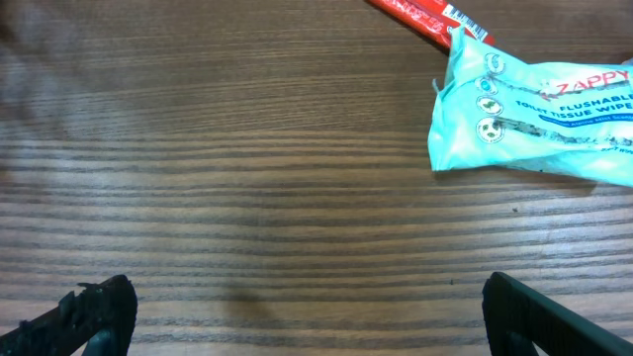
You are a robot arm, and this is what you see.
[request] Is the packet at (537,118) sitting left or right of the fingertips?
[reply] Relative to the gripper, the packet at (537,118) is on the right.
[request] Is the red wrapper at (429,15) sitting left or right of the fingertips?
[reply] Relative to the gripper, the red wrapper at (429,15) is on the right.
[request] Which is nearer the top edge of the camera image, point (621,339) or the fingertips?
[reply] The fingertips are nearer the top of the camera image than point (621,339).
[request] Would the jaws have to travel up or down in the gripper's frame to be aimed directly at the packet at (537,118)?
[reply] In the gripper's own frame, the vertical direction toward the packet at (537,118) is up.
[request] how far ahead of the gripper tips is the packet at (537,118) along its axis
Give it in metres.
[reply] In the gripper's forward direction, the gap from the tips to the packet at (537,118) measures 0.097 m.
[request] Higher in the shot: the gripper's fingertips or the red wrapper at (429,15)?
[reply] The red wrapper at (429,15) is higher in the shot.
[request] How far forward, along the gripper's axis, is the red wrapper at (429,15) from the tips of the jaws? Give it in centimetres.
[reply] To be level with the red wrapper at (429,15), the gripper must still advance 16.0 cm.
